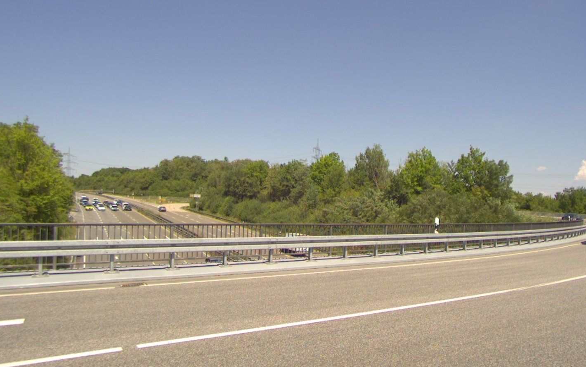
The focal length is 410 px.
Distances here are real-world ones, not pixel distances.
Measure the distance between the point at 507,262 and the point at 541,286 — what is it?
4242 mm

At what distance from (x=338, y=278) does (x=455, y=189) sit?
5854cm

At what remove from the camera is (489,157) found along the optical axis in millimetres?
55318

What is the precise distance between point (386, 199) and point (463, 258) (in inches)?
2057

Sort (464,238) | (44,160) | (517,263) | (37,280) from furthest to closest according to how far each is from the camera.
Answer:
1. (44,160)
2. (464,238)
3. (517,263)
4. (37,280)

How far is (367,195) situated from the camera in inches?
2661

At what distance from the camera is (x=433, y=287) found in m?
7.98

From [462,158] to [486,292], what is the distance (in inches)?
2397

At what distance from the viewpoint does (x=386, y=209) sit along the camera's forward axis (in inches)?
2478

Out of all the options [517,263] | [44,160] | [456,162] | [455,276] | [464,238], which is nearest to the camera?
[455,276]

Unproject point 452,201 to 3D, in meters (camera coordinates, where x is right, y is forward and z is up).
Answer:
(21.27, 54.37, -2.34)

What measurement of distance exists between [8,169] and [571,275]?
3679 cm

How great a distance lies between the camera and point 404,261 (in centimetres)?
1171

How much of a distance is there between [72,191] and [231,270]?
43.0 meters

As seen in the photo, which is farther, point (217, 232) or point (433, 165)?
point (433, 165)

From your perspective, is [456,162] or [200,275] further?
[456,162]

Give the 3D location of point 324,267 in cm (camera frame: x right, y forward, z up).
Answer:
(80, 1022, -205)

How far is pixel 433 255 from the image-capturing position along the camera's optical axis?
13.6m

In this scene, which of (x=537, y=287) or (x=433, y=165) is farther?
(x=433, y=165)

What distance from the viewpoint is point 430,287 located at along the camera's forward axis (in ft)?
25.6

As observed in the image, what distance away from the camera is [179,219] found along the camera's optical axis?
1005 cm

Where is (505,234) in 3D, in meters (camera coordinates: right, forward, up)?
(9.91, 18.89, -2.27)

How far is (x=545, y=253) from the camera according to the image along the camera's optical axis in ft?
49.6
